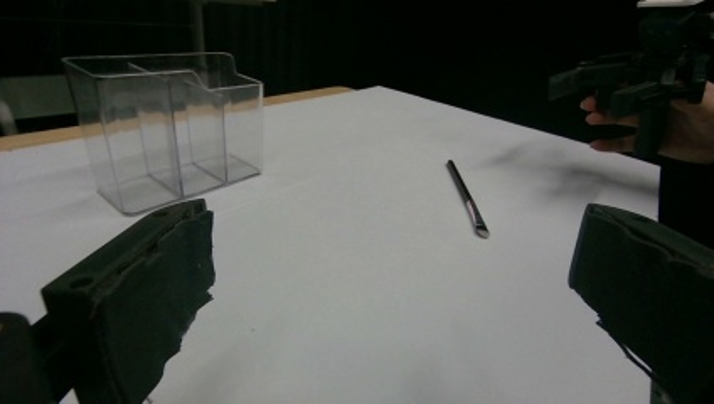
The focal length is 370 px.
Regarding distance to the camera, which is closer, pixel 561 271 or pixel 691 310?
pixel 691 310

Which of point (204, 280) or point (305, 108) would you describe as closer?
point (204, 280)

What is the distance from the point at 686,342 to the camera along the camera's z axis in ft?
0.206

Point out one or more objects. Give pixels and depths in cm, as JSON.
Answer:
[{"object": "organiser", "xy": [164, 127], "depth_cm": 26.2}, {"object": "brush", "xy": [467, 199], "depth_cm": 34.9}]

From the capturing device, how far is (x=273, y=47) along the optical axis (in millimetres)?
2466

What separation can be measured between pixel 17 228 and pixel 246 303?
17.2cm

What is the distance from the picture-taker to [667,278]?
6.5 centimetres

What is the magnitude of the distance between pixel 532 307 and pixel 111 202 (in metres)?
0.311

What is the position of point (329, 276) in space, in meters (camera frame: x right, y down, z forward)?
(-0.018, 0.049, 0.239)

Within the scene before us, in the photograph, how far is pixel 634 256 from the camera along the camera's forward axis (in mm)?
71

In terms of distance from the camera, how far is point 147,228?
0.070 meters

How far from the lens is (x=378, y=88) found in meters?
0.748

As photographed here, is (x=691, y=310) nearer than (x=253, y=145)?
Yes

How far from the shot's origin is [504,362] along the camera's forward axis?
198 millimetres

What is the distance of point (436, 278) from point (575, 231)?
16.8cm

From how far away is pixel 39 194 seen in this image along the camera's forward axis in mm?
281

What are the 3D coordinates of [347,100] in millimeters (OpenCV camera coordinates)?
(-16, -177, 634)

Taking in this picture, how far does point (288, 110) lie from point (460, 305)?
0.415 meters
